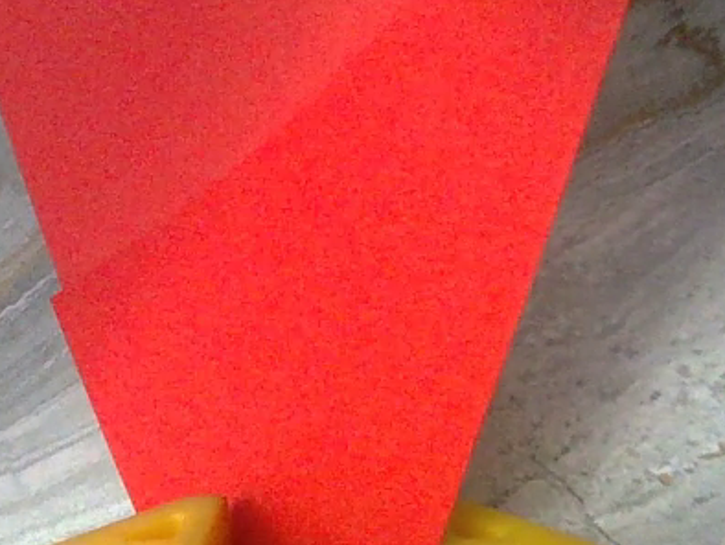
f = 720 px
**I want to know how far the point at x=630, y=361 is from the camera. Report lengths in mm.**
103 millimeters

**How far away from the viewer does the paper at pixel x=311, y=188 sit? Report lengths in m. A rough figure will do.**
0.09 meters

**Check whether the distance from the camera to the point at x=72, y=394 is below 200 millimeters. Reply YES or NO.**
YES

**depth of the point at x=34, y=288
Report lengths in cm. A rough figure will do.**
11 centimeters

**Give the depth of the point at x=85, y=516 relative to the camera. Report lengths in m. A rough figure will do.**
0.11 meters

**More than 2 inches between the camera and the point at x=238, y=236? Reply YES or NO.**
YES

